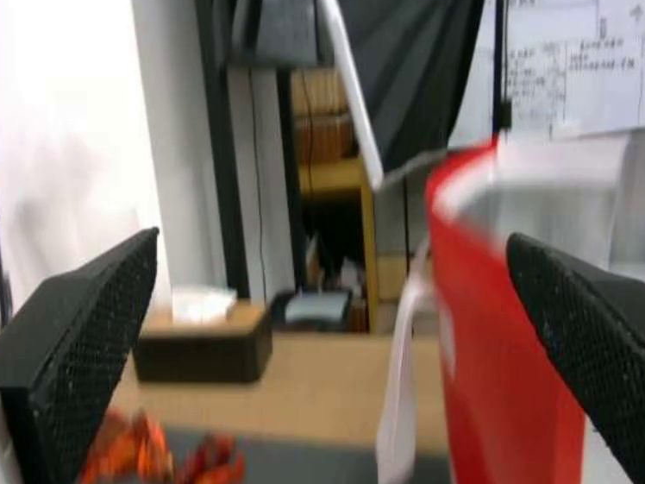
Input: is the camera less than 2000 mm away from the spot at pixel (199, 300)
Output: Yes
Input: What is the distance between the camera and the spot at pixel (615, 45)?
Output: 2111 mm
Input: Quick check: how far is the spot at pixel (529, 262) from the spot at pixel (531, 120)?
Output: 2428 mm
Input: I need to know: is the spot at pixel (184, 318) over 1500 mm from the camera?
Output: No
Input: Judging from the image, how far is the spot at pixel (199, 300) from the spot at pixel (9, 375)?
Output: 703 mm
